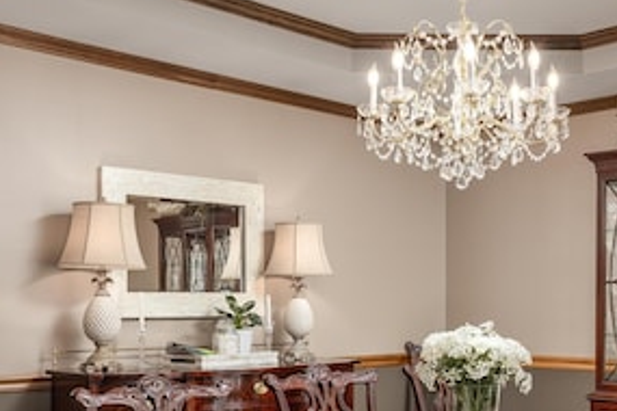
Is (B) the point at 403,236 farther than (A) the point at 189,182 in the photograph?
Yes

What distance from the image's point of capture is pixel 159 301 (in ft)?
15.6

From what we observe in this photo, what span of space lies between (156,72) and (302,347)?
5.31ft

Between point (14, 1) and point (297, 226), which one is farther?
point (297, 226)

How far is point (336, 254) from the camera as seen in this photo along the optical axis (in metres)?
5.59

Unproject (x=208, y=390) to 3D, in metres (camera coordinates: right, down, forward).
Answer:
(-0.31, 0.58, 2.95)

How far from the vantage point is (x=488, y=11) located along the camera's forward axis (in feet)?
14.7

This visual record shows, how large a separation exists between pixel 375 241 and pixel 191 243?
1365mm

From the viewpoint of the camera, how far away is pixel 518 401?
5756mm

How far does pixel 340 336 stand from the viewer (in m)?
5.55

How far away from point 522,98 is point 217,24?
5.84ft

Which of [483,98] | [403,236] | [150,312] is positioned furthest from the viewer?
[403,236]

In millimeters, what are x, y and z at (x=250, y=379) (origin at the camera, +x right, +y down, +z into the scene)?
(-276, 825, 4423)

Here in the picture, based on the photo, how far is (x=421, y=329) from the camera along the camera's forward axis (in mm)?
6020

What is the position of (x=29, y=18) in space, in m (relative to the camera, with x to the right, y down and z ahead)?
(-1.18, -0.79, 4.20)

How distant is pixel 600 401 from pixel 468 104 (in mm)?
2384

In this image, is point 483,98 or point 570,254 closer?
point 483,98

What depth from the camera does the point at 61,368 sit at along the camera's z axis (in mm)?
4261

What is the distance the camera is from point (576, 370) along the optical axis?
5.39 m

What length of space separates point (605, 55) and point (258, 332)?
2.34 meters

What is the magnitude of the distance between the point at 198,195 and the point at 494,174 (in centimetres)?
204

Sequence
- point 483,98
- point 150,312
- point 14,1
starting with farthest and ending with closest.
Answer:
point 150,312 → point 14,1 → point 483,98

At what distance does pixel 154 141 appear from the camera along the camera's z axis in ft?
15.8
